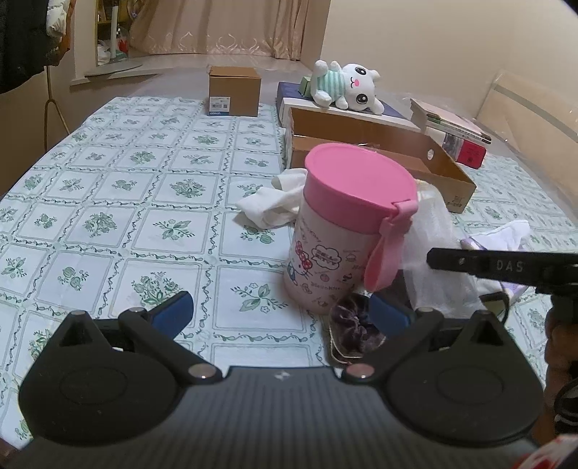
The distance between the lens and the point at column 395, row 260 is 0.188 meters.
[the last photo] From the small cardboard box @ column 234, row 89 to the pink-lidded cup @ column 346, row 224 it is 0.523 meters.
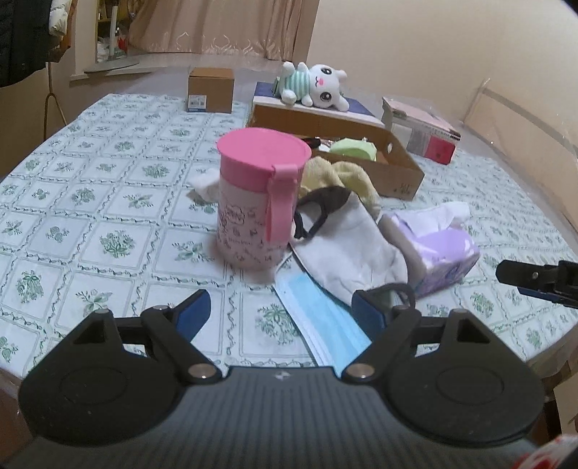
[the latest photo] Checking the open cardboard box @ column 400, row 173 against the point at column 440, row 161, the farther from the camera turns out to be the point at column 440, row 161.
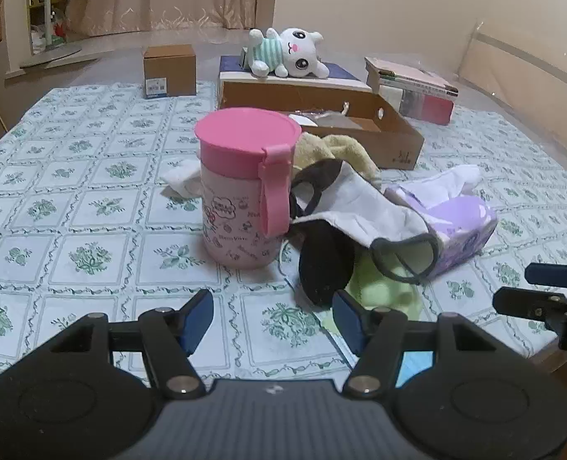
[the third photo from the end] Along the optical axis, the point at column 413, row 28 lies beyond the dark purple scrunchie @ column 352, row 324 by 0.876 meters.
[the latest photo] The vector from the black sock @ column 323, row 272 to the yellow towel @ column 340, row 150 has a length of 0.169 meters.
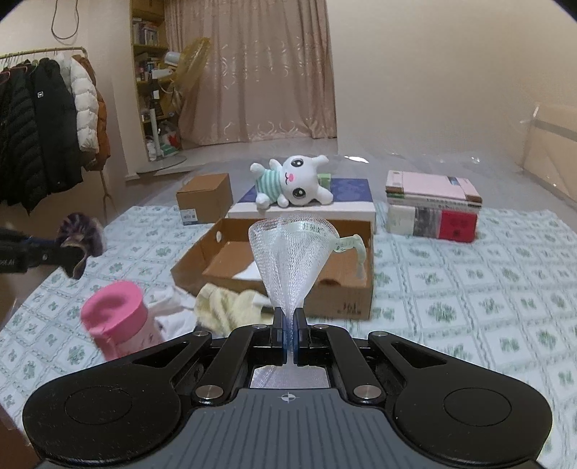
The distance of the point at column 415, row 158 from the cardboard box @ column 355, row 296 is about 1.165 meters.
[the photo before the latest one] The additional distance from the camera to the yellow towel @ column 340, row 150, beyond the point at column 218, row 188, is 0.113 meters.
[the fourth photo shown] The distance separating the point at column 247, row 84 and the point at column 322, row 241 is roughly 2.228 meters.
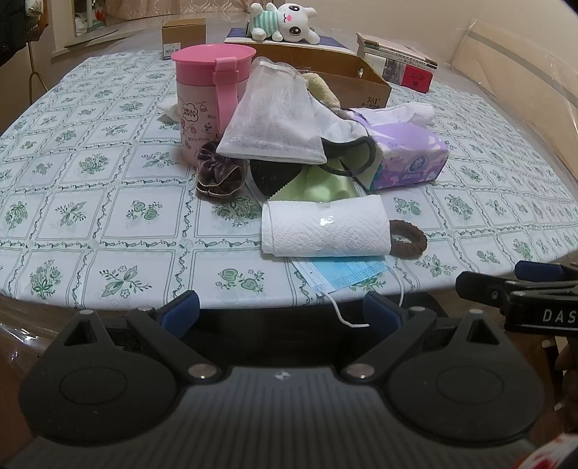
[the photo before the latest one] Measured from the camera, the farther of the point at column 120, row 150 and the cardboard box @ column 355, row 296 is the point at column 120, row 150.
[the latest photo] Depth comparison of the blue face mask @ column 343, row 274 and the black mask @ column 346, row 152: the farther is the black mask.
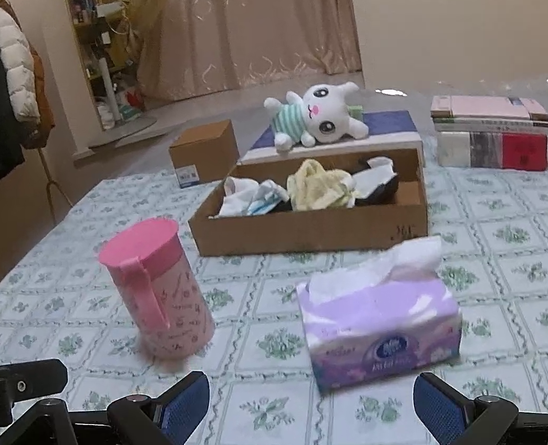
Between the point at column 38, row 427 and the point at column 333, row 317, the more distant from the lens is the point at column 333, row 317.
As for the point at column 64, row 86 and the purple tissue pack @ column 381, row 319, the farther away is the point at column 64, row 86.
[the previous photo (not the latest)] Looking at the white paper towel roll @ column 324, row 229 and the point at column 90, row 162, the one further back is the point at column 90, row 162.
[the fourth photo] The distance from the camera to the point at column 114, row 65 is 1.252 meters.
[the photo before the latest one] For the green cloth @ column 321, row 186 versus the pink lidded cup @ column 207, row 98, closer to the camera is the pink lidded cup.
